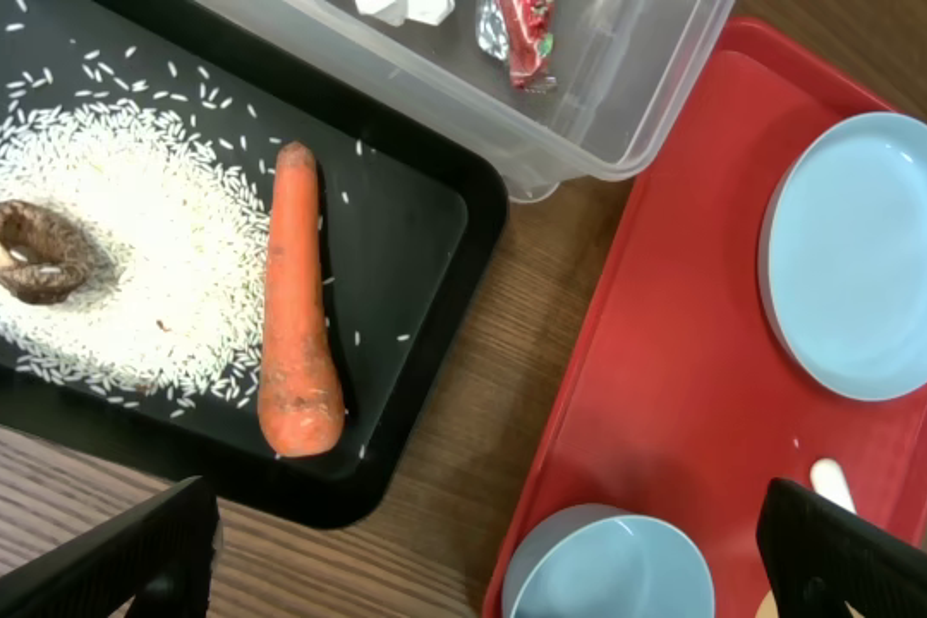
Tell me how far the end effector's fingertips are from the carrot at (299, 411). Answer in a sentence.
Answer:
Right now, the carrot is 0.172 metres from the gripper tips.
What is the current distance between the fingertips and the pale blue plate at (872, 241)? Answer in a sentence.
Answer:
The distance from the fingertips to the pale blue plate at (872, 241) is 0.391 metres.
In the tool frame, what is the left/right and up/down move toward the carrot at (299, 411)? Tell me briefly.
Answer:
Move 0.085 metres left and 0.076 metres down.
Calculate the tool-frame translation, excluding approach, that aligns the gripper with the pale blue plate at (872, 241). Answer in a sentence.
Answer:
It's 0.258 metres right and 0.051 metres down in the gripper's frame.
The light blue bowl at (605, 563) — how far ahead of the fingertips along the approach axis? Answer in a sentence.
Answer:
Ignoring sideways offset, the light blue bowl at (605, 563) is ahead of the fingertips along the gripper's pointing direction by 0.159 metres.
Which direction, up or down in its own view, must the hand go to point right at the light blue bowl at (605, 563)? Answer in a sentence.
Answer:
To point right at the light blue bowl at (605, 563), the image-frame shift for the gripper is down.
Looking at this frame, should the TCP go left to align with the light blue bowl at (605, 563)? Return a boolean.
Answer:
False
